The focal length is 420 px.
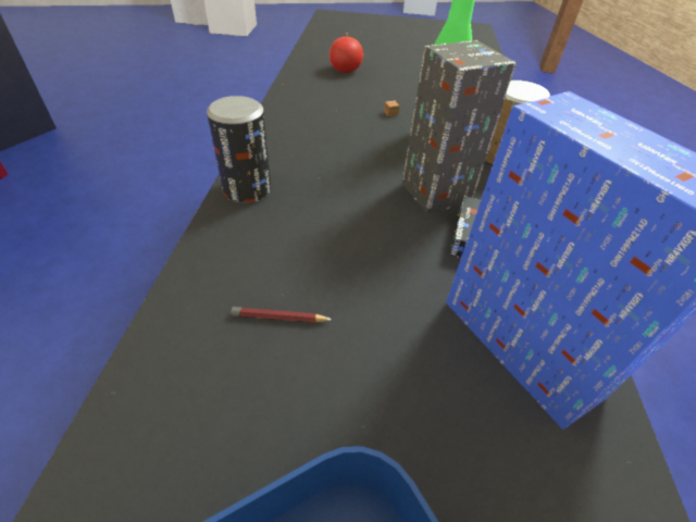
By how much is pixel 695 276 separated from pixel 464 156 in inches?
12.71

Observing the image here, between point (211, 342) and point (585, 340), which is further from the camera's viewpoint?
point (211, 342)

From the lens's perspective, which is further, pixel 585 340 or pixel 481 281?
pixel 481 281

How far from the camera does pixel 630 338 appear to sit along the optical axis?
0.912ft

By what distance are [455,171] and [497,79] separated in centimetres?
11.5

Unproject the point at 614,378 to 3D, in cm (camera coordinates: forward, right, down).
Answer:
(30.2, 19.3, 8.5)

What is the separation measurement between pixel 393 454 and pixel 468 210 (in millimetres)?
313

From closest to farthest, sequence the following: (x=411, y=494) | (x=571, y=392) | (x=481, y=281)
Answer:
(x=411, y=494), (x=571, y=392), (x=481, y=281)

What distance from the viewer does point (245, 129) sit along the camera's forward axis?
1.595 ft

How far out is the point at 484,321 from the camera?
409 mm

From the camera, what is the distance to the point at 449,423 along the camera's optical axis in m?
0.363

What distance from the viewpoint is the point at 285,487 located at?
0.889 ft

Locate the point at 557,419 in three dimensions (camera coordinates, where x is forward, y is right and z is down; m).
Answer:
(0.365, 0.183, 0.138)

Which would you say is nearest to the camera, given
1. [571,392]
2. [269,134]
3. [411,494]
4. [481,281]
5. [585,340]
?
[411,494]

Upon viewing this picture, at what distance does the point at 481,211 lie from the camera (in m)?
0.361

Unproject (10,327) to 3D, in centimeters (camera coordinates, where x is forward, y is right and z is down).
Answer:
(118.0, -95.6, 18.9)

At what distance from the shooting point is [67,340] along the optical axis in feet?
3.804

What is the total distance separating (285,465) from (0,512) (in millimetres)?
932

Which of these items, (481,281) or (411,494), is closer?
(411,494)

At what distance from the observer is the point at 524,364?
0.378 metres

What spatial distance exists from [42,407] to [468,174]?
1.131 m

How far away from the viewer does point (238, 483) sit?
322mm

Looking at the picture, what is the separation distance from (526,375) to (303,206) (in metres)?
0.340
